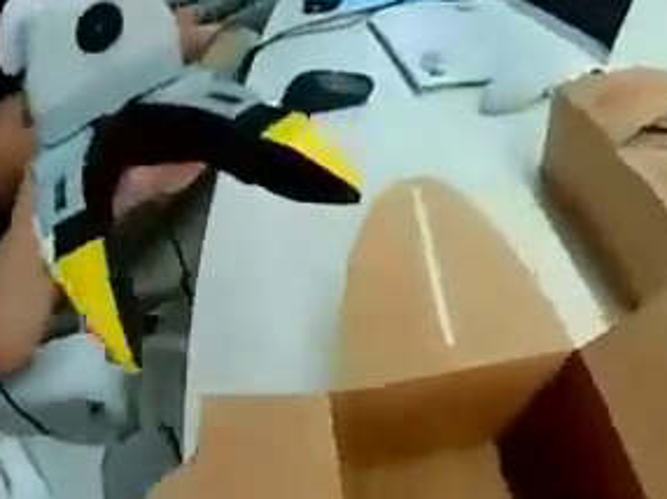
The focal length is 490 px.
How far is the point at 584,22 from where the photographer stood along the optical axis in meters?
0.544

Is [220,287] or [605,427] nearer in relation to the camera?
[605,427]

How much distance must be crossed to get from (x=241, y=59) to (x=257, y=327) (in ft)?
1.739

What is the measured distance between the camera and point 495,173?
15.48 inches

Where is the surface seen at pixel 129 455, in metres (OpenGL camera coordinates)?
(-0.198, -0.169, -0.391)

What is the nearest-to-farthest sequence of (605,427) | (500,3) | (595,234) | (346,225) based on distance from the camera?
(605,427) → (595,234) → (346,225) → (500,3)

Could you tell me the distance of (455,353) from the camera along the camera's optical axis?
0.556 ft

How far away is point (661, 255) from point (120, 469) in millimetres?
446

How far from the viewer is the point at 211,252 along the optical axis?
0.374 meters

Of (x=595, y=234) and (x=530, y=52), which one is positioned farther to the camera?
(x=530, y=52)

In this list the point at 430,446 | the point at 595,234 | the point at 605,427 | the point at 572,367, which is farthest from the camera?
the point at 595,234

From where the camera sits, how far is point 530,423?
0.205 meters

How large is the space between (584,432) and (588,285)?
156 mm

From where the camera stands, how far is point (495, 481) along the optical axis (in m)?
0.208

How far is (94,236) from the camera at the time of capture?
0.531 feet

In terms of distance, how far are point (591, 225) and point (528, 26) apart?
18.81 inches

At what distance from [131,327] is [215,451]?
50 mm

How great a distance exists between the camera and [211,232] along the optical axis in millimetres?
394

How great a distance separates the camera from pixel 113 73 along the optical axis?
20.2 cm

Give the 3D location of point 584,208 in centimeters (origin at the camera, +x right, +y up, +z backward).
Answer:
(17.7, 3.3, -31.9)

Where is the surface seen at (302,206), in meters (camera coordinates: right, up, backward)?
(-0.026, 0.035, -0.397)

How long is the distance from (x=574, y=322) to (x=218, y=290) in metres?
0.241

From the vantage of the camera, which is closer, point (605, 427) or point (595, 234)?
point (605, 427)
